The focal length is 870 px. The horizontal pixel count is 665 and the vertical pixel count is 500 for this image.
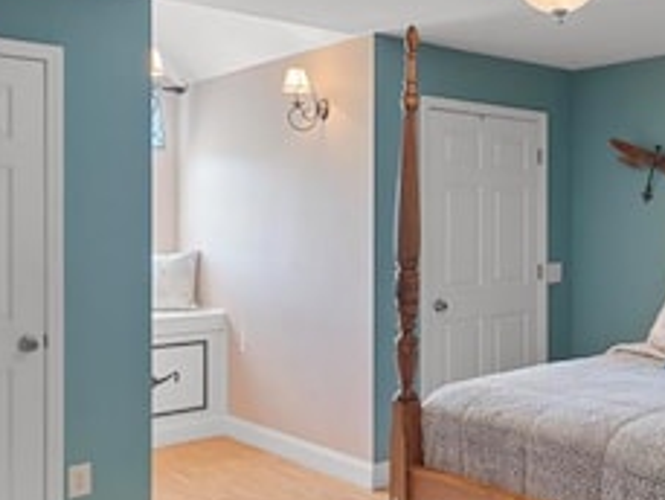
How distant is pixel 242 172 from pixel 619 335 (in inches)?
100.0

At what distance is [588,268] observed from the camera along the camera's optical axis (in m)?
5.18

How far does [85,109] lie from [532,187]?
2.59 meters

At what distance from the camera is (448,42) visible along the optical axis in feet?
15.0

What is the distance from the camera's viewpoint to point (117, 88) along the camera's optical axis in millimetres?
3754

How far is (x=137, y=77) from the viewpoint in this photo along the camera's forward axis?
3790mm

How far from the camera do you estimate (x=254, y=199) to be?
5516mm

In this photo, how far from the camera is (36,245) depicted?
3.61m

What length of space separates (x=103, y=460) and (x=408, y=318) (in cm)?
142

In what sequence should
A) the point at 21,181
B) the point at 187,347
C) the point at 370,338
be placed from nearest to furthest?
the point at 21,181 < the point at 370,338 < the point at 187,347

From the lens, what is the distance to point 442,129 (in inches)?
186

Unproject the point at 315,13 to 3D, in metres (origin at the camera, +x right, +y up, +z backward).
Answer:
(-0.06, 1.10, -4.05)

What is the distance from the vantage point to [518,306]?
5.08 metres

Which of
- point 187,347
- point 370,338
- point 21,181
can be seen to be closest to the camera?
point 21,181

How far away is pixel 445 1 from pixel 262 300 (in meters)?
2.36

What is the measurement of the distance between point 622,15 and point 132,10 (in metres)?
2.14

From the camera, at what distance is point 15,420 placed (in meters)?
3.61

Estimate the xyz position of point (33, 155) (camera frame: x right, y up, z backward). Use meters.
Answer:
(-1.09, 0.37, -3.59)

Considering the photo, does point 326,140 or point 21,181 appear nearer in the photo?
point 21,181

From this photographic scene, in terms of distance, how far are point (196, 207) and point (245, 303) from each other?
918 millimetres

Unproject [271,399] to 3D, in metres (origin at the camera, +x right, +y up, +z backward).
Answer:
(-0.31, -0.87, -5.34)

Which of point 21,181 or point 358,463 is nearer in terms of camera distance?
point 21,181

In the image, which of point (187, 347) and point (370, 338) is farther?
point (187, 347)
